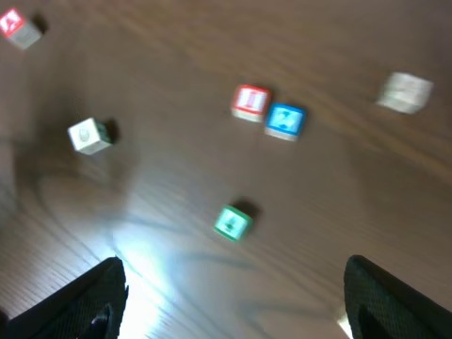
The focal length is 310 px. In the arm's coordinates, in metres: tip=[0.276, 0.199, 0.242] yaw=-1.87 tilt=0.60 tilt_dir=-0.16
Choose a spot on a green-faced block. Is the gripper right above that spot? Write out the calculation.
Green-faced block: pixel (232, 224)
Where the gripper would land: (252, 236)
Offset right in the picture ≈ -0.020 m
Offset up in the picture ≈ 0.014 m
Picture right, in the arm's axes = (cos(yaw), sin(yaw)) = (cos(-1.87), sin(-1.87)) = (-0.295, -0.956)
Picture up, in the arm's axes = (-sin(yaw), cos(yaw)) = (0.956, -0.295)
Move = offset right · picture right + offset up · picture up = -0.020 · (-0.295, -0.956) + 0.014 · (0.956, -0.295) = (0.019, 0.015) m
New position = tip + move = (0.276, 0.199) + (0.019, 0.015) = (0.295, 0.214) m
Distance to move = √(0.019² + 0.015²) = 0.024 m
Lined up (within 0.02 m)? 0.024 ≥ 0.02, so no
